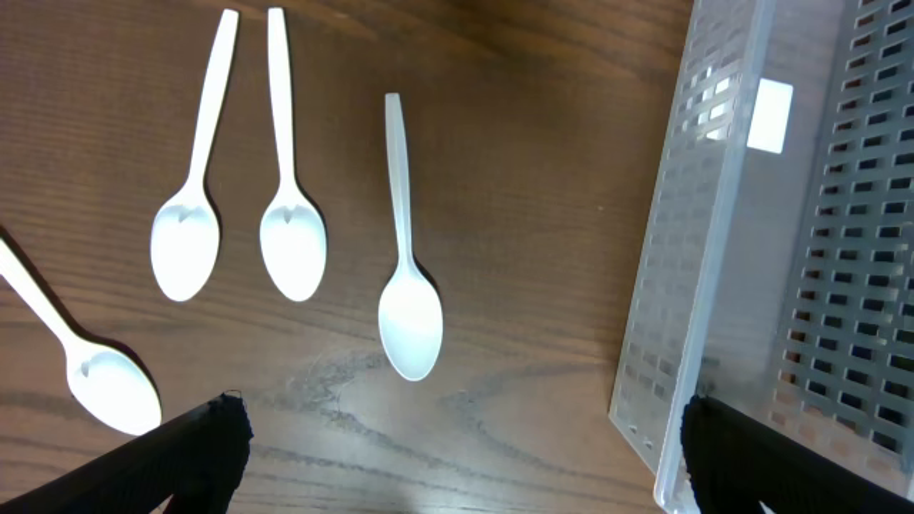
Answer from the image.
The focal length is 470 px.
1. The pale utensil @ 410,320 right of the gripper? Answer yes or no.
No.
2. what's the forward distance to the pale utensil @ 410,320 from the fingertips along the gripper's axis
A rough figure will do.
6 in.
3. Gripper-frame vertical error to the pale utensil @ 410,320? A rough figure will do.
Down 3 in.
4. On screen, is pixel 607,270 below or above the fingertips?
Above.
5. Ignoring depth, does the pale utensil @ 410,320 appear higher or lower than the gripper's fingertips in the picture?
Higher.
